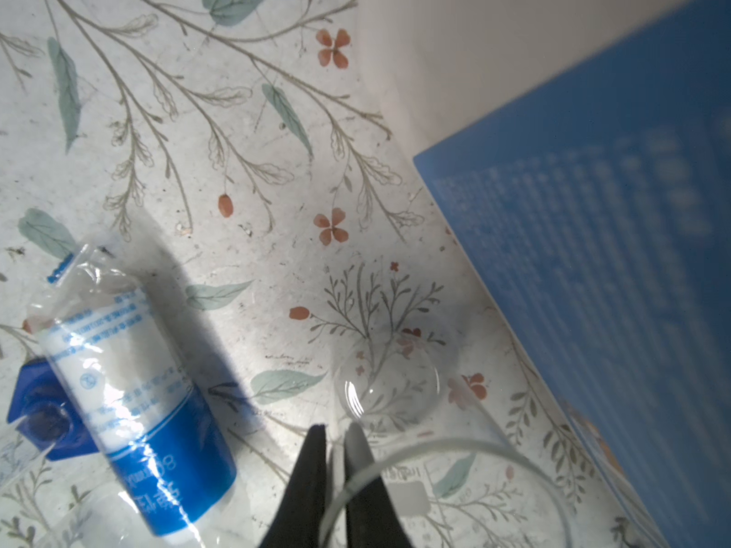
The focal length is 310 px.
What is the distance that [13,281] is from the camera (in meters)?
0.104

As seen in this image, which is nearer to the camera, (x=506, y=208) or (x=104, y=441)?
(x=506, y=208)

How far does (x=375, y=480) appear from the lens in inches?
2.81

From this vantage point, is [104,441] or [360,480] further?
[104,441]

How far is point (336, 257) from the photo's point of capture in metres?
0.126

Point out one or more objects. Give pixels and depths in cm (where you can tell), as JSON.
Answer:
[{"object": "blue printed panel", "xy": [626, 238], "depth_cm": 4.6}, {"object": "white blue-labelled bottle", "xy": [129, 380], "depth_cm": 9.2}, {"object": "small clear beaker", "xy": [388, 384]}]

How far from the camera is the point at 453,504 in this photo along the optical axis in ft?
0.492

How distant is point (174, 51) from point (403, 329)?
0.133m

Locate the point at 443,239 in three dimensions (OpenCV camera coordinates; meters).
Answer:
(0.032, -0.014, 0.133)

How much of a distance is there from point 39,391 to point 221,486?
77mm

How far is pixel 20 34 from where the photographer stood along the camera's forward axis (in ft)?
0.306

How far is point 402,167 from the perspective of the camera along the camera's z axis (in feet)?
0.410

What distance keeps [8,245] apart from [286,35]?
12.7cm

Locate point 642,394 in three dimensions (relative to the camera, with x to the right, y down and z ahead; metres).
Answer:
(0.055, 0.023, 0.068)

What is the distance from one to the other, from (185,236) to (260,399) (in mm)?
71

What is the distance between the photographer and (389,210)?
12.7cm

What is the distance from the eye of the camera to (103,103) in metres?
0.101
